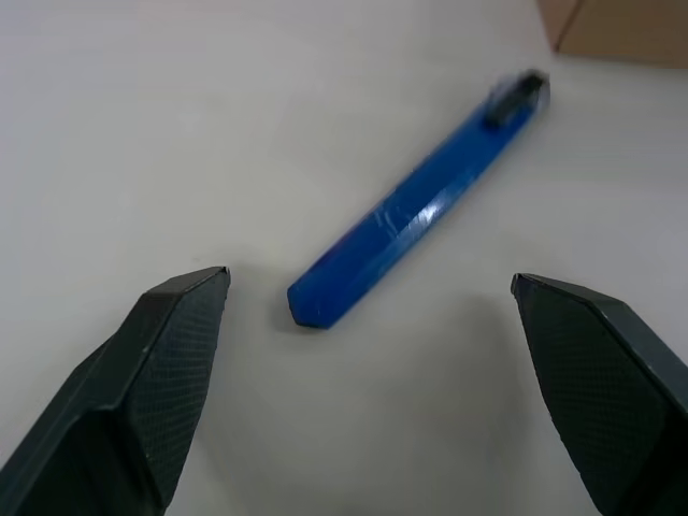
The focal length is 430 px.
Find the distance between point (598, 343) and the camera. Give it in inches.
about 2.7 in
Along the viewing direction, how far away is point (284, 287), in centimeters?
about 10.7 cm
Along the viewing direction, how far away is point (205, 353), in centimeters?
about 8.3 cm
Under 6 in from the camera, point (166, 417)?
yes
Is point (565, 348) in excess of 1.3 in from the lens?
yes
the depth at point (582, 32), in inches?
about 5.5 in
